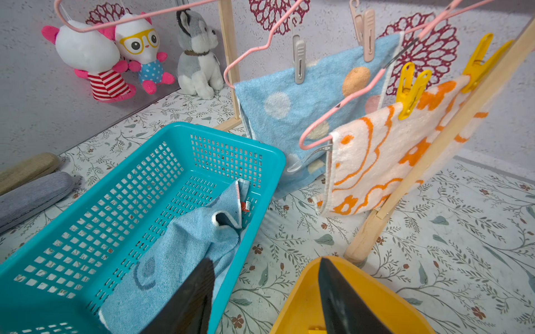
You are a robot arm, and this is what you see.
Q1. Which is the shorter reach from the fingertips, the teal basket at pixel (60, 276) or the yellow clothespin at pixel (409, 92)? Reply in plain English.
A1. The closer one is the yellow clothespin.

Q2. Which is the shorter reach from the fingertips, the light blue towel at pixel (281, 106) or the orange-printed white towel at pixel (379, 145)? Reply in plain English.
A2. The closer one is the orange-printed white towel.

